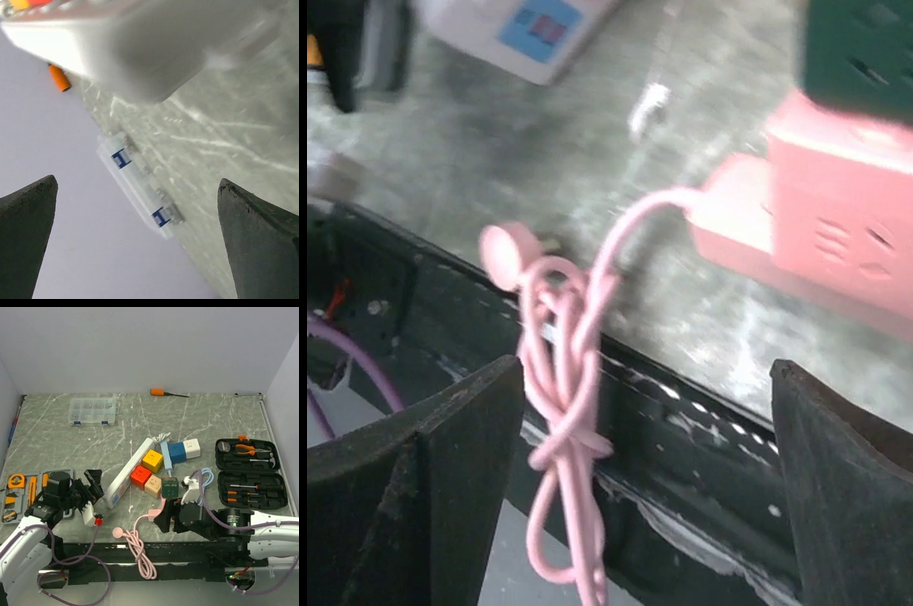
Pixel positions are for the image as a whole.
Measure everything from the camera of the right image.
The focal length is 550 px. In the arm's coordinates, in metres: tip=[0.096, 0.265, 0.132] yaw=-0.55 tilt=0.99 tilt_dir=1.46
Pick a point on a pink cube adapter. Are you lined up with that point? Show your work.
Pink cube adapter: pixel (867, 215)
Spot straight below the gripper: (795, 338)
Error right in the picture ≈ 0.049 m
Error up in the picture ≈ 0.042 m
Picture right, in the arm's axes = (cos(yaw), sin(yaw)) = (cos(-0.55), sin(-0.55)) = (0.853, -0.523)
Picture up, in the arm's axes = (-sin(yaw), cos(yaw)) = (0.523, 0.853)
Move = error right × picture right + error up × picture up = 0.049 × (0.853, -0.523) + 0.042 × (0.523, 0.853) = (0.064, 0.010) m
New position = tip + move = (0.096, 0.265) + (0.064, 0.010) = (0.160, 0.275) m
Distance to move = √(0.064² + 0.010²) = 0.065 m
Lined up (within 0.02 m)? 0.065 ≥ 0.02, so no
